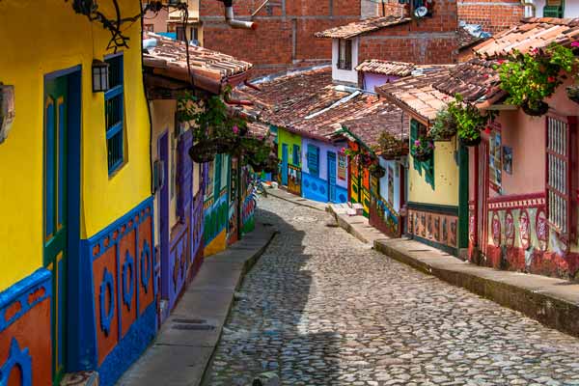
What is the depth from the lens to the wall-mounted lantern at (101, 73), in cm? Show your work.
Opposite edges: (98, 59), (98, 92)
Real size across the line of sight ~ 23.4 cm
Apparent size = 92 - 59 = 33 px
Focal length ~ 1070 px
Distance = focal length * real size / apparent size = 1070 * 23.4 / 33 = 758.7 cm
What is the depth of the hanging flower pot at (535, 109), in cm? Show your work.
Opposite edges: (521, 108), (549, 107)
Real size across the line of sight ~ 31.8 cm
Apparent size = sqrt((549 - 521)**2 + (108 - 107)**2) = 28 px
Distance = focal length * real size / apparent size = 1070 * 31.8 / 28 = 1215.2 cm
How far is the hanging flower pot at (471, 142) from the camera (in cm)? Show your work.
Opposite edges: (459, 140), (481, 139)
Real size across the line of sight ~ 33.2 cm
Apparent size = sqrt((481 - 459)**2 + (140 - 139)**2) = 22 px
Distance = focal length * real size / apparent size = 1070 * 33.2 / 22 = 1614.7 cm
